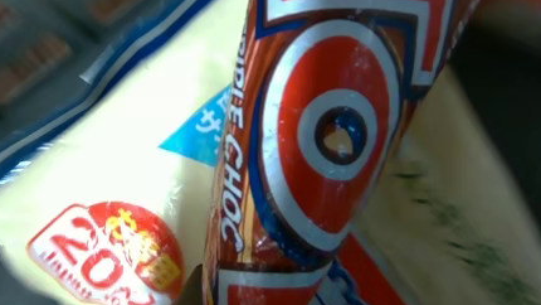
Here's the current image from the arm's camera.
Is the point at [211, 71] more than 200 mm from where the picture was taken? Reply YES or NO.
NO
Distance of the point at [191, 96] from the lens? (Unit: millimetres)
It's roughly 101 mm from the lens.
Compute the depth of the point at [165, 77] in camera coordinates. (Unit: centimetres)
I'd estimate 10.4 cm.
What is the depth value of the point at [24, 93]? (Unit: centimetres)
Maybe 10.5 cm.
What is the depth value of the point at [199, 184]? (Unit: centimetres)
Looks like 9.5 cm.
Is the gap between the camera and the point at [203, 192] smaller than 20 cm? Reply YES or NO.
YES
